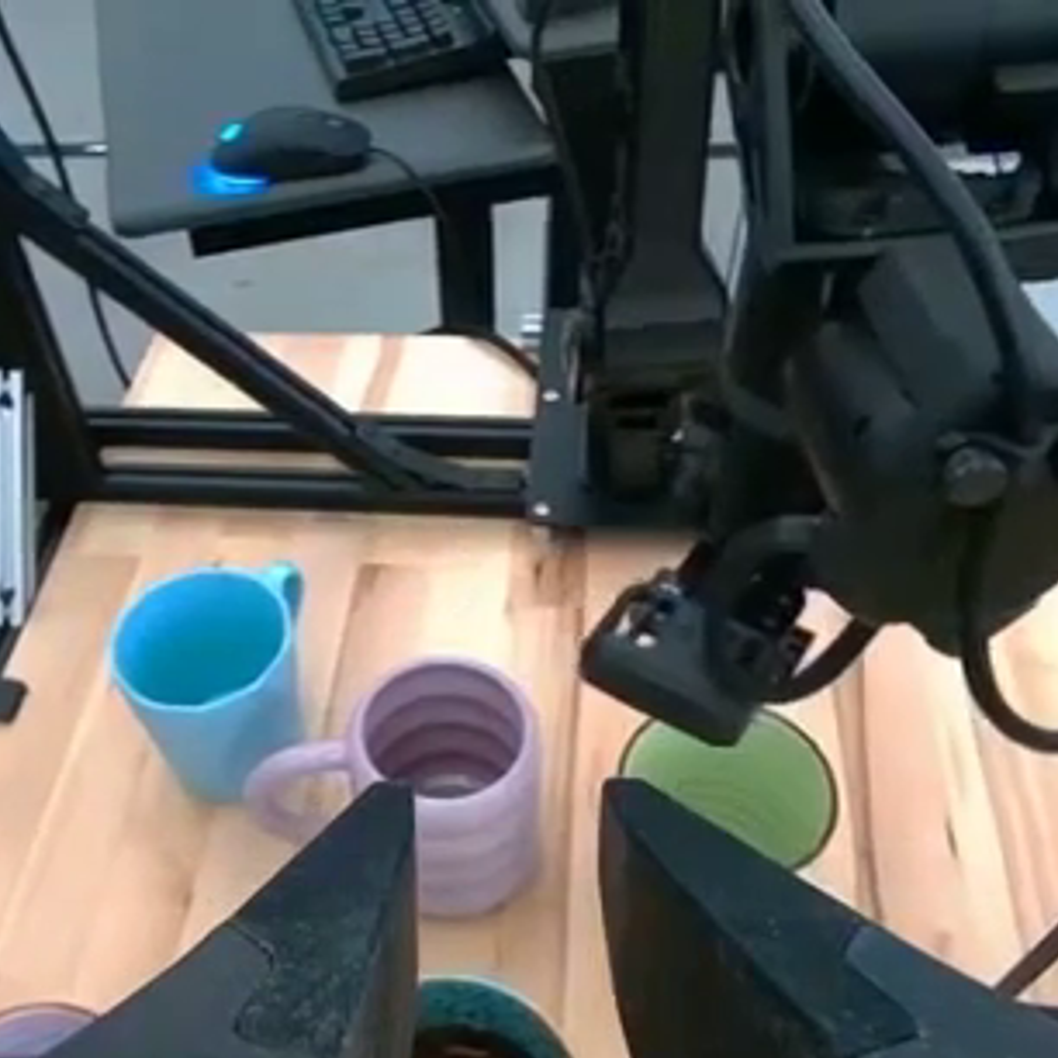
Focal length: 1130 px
Q: If the image were spun a whole turn in its own plane, would the blue mug at 209,624 lie to the left or right of the lilac mug at 440,738?
A: left
Q: If a spotlight sweeping sideways lit the lilac mug at 440,738 first and then the blue mug at 209,624, which way was it moving, right or left?
A: left
